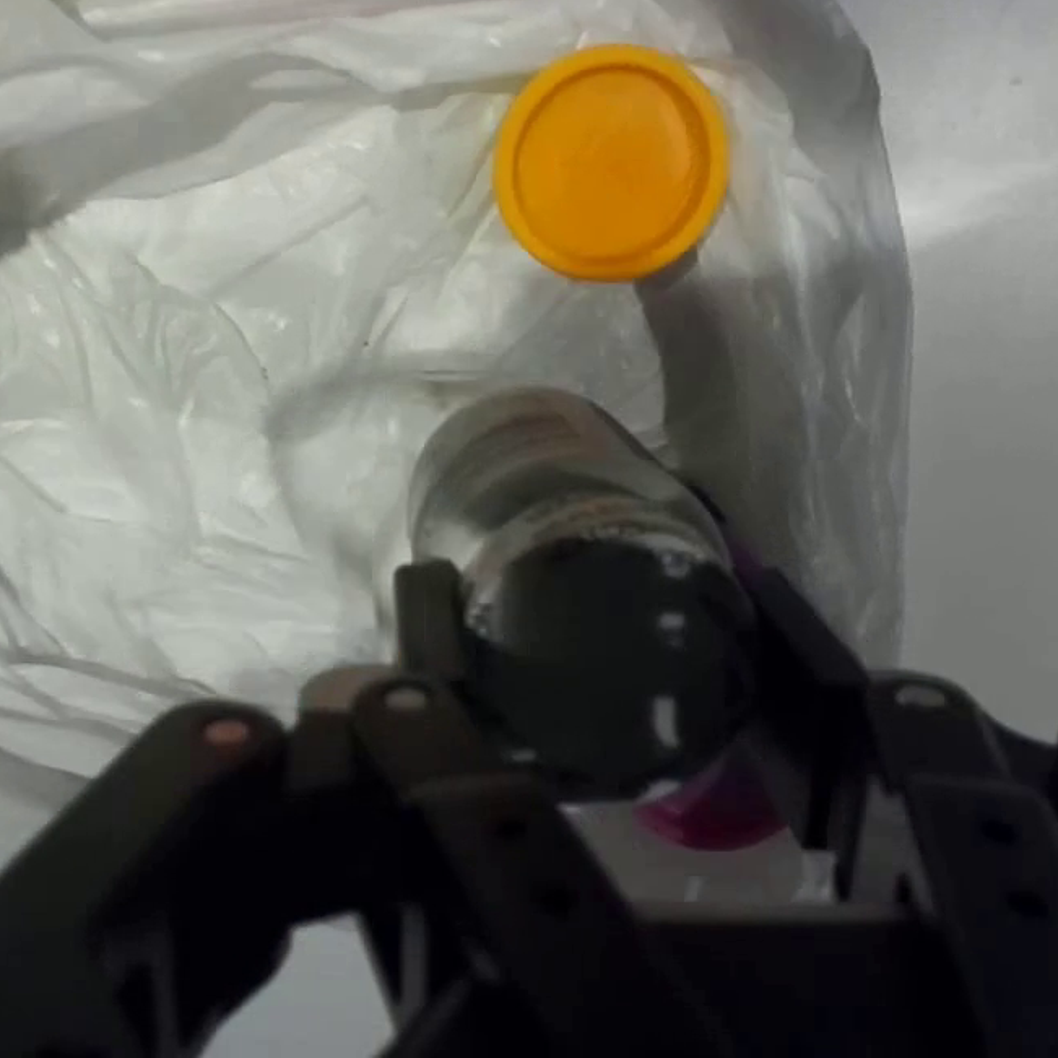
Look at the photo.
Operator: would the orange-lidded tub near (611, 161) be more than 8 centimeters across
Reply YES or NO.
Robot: NO
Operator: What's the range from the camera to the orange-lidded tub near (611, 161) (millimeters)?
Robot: 266
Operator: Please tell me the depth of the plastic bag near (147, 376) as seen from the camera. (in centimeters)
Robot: 34.0
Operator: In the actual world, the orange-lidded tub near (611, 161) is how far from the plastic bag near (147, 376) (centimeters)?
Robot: 14.5
